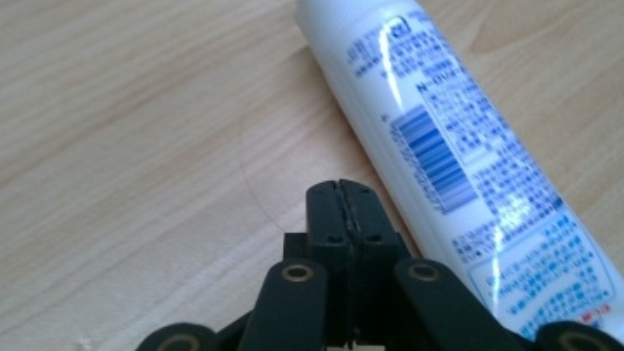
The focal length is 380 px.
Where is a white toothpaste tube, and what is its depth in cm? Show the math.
Location: (459, 157)
Edges: (405, 219), (515, 135)
Apparent size = √((515 - 405)² + (219 - 135)²) = 138 px
True size ≈ 4.3 cm
Distance = focal length × true size / apparent size = 380 × 4.3 / 138 = 11.8 cm
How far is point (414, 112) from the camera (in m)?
0.12
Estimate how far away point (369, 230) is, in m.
0.08
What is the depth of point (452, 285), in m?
0.07
